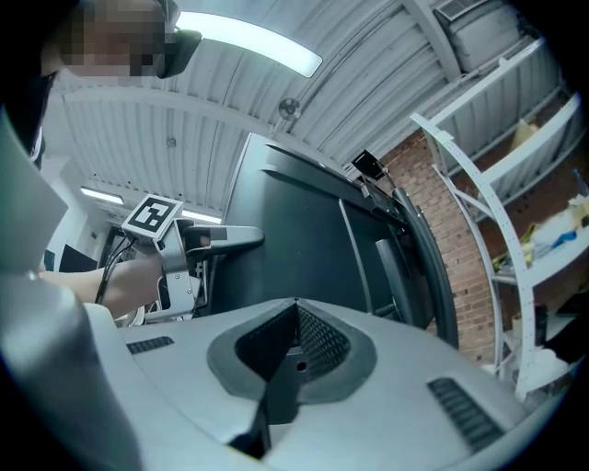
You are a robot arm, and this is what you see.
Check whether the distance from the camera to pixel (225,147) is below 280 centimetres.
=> yes
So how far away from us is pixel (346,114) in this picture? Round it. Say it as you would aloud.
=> one hundred twenty-three centimetres
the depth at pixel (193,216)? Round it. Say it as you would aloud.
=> two hundred nine centimetres
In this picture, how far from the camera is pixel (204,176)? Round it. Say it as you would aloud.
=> one hundred eighty-six centimetres
